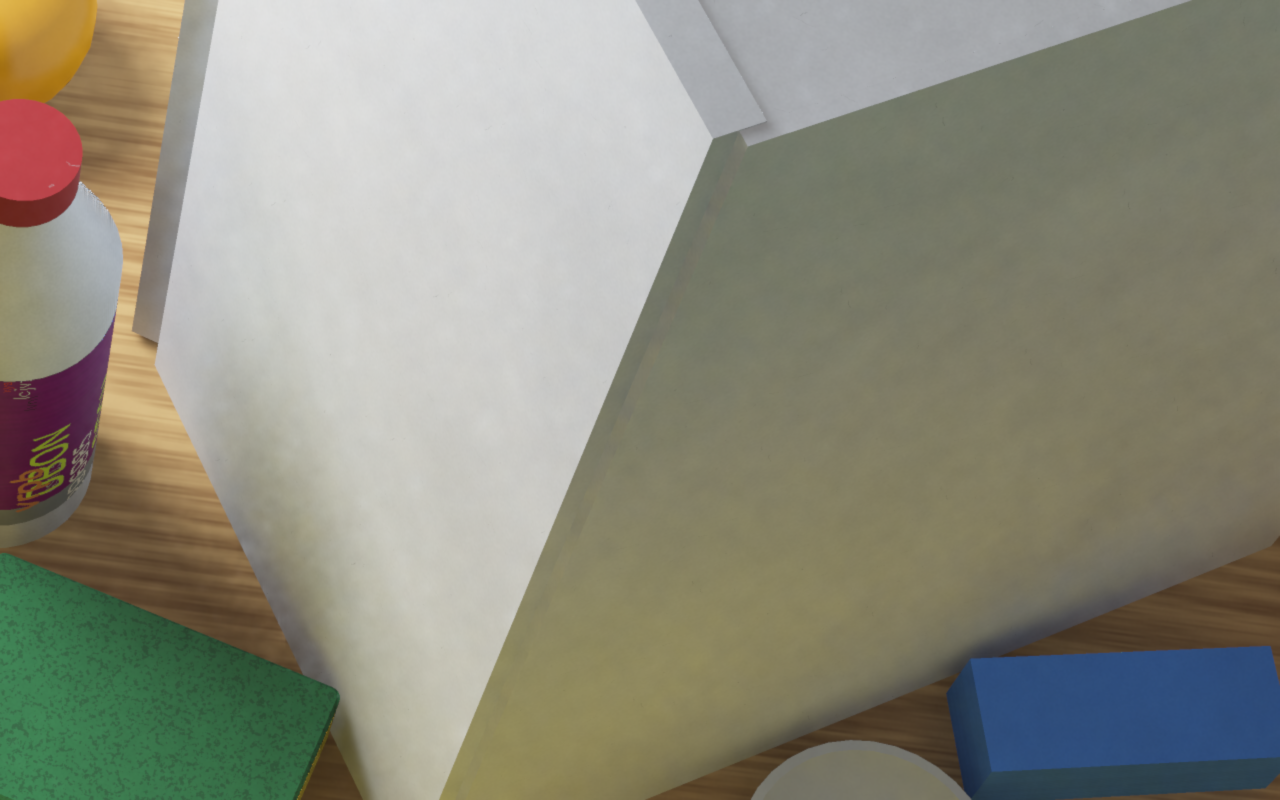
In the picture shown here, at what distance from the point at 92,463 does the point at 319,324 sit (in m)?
0.150

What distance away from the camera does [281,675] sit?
981 mm

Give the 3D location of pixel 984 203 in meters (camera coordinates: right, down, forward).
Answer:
(0.072, -0.041, 0.733)

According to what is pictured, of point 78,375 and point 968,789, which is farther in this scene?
point 968,789

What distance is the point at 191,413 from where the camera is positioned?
1.033m

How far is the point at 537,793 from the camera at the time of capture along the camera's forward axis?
3.153 ft

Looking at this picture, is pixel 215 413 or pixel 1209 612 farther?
pixel 1209 612

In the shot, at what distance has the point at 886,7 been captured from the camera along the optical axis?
67.4 centimetres

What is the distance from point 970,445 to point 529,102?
19.4 cm

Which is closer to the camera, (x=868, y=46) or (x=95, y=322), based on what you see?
(x=868, y=46)

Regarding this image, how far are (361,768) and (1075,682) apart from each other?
21.3cm

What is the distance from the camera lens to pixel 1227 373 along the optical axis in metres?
0.920

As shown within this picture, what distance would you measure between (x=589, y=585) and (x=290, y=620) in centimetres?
20.2

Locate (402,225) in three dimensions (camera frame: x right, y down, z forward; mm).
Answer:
(-55, -41, 817)

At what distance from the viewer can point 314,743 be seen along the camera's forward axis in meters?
0.974

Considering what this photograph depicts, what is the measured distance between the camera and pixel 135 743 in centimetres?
96.3

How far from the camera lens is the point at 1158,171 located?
30.10 inches
